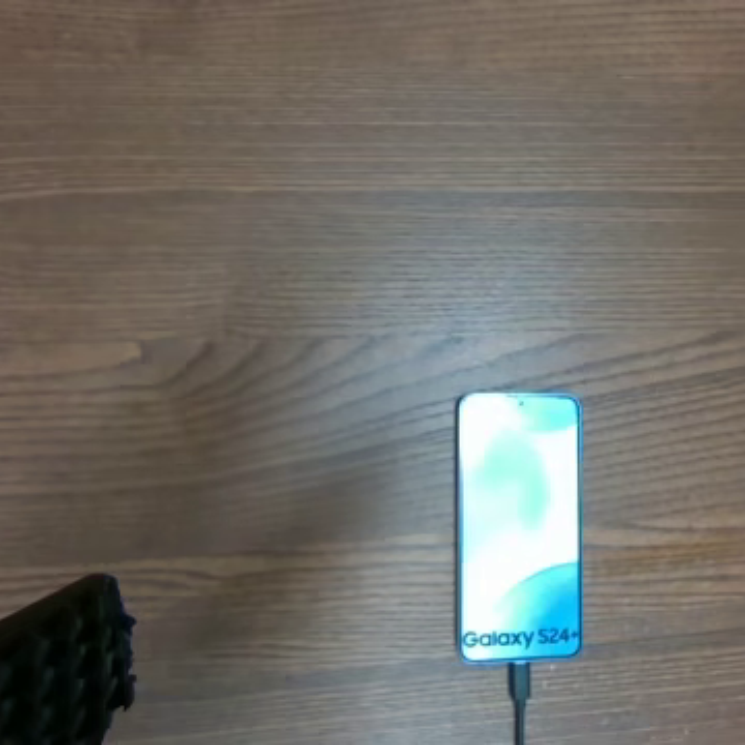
The phone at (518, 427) lies ahead of the gripper tips, along the gripper axis, by 28 centimetres.
The left/right gap between the gripper fingers and the phone measures 4 centimetres right.
